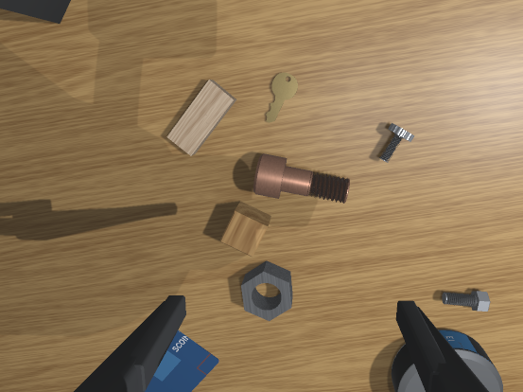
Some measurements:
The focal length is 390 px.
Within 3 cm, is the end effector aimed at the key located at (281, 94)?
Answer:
no
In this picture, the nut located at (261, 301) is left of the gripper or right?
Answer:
My answer: left.
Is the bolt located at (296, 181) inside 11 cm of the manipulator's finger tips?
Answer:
no
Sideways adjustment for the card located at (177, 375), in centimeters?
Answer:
Something like 11.1 cm to the left.
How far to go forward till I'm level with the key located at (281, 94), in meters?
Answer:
Approximately 0.176 m.
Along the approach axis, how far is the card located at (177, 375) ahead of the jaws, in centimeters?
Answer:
Around 18.5 cm forward.
